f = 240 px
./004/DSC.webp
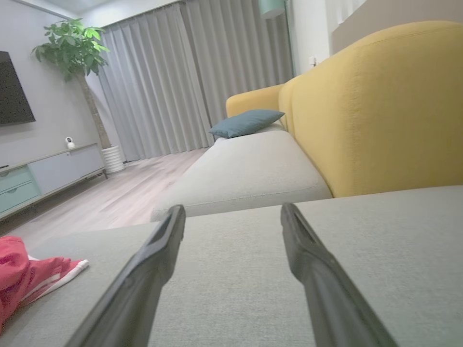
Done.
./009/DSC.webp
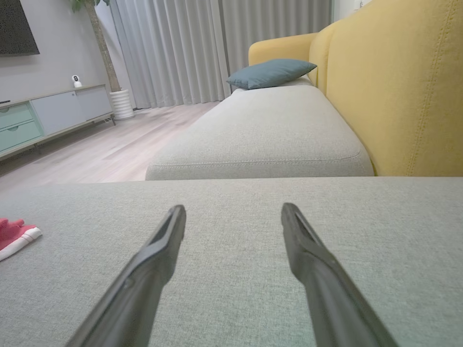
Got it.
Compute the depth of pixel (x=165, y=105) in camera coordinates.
about 3.96 meters
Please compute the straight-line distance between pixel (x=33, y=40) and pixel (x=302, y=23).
about 3.03 meters
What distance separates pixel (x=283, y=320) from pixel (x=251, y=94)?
about 1.26 meters
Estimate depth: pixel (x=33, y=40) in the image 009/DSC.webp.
about 2.34 meters
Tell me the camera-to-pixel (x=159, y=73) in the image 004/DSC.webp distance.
about 3.77 meters
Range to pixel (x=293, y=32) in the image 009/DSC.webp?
about 3.22 meters
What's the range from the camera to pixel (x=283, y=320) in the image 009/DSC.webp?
about 0.15 meters
